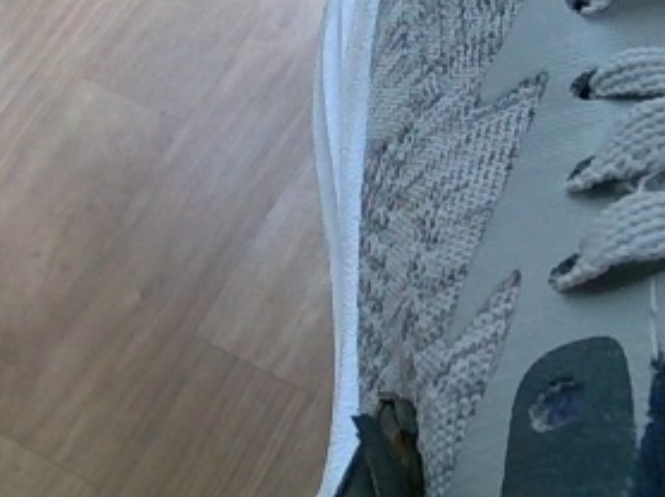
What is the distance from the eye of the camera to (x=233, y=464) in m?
0.655

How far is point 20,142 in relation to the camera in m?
0.767

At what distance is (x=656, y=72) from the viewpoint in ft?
0.290

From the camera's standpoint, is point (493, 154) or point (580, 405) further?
point (493, 154)

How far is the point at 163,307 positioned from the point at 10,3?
0.325 metres

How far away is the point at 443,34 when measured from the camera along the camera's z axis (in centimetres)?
11.3

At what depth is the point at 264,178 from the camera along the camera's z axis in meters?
0.745

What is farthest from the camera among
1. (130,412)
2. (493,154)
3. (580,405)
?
(130,412)

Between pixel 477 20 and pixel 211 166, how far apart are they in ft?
2.141

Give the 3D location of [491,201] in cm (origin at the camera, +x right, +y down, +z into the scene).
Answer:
(1.5, -0.4, 9.1)

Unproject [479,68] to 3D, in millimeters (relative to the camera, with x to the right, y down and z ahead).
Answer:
(16, -20, 106)

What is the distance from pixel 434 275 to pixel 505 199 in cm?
1.0

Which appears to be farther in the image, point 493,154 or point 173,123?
point 173,123

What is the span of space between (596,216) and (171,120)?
0.715m

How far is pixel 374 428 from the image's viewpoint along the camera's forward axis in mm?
80

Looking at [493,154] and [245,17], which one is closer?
[493,154]

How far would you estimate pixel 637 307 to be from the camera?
71 mm

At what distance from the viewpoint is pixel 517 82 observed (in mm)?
100

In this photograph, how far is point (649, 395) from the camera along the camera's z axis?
2.61 inches

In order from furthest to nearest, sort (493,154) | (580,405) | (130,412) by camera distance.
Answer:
(130,412) → (493,154) → (580,405)

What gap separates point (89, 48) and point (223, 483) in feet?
1.263

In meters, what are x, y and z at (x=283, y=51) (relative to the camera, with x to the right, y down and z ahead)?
(-0.041, -0.165, 0.796)
